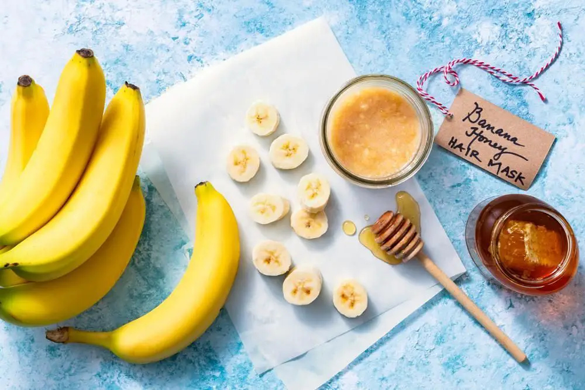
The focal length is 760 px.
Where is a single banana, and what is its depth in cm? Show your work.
Pixel: (183, 297)
Endpoints: (122, 357), (236, 222)
Apparent size = sqrt((236 - 122)^2 + (357 - 222)^2) = 177 px
True size: about 14.1 cm
Depth = focal length * true size / apparent size = 760 * 14.1 / 177 = 60.5 cm
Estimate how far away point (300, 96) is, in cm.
64.6
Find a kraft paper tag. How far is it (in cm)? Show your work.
Pixel: (494, 140)
Endpoints: (446, 117), (541, 164)
Apparent size = sqrt((541 - 446)^2 + (164 - 117)^2) = 106 px
True size: about 8.9 cm
Depth = focal length * true size / apparent size = 760 * 8.9 / 106 = 63.8 cm
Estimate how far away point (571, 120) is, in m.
0.65
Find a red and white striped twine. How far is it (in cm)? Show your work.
Pixel: (488, 69)
Endpoints: (416, 88), (558, 55)
Apparent size = sqrt((558 - 416)^2 + (88 - 55)^2) = 146 px
True size: about 12.3 cm
Depth = focal length * true size / apparent size = 760 * 12.3 / 146 = 64.0 cm
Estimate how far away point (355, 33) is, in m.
0.65
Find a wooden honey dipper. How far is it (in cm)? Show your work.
Pixel: (412, 247)
Endpoints: (378, 218), (526, 359)
Apparent size = sqrt((526 - 378)^2 + (359 - 218)^2) = 204 px
True size: about 16.6 cm
Depth = focal length * true size / apparent size = 760 * 16.6 / 204 = 61.8 cm
